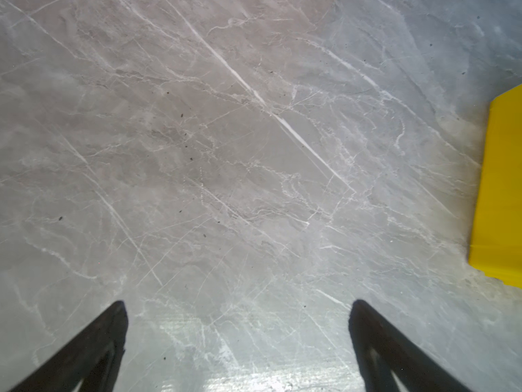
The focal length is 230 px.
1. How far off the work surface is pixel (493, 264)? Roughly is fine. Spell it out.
twenty-six millimetres
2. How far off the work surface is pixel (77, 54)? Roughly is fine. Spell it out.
zero millimetres
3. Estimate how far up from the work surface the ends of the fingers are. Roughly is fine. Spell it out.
one hundred fifty-six millimetres
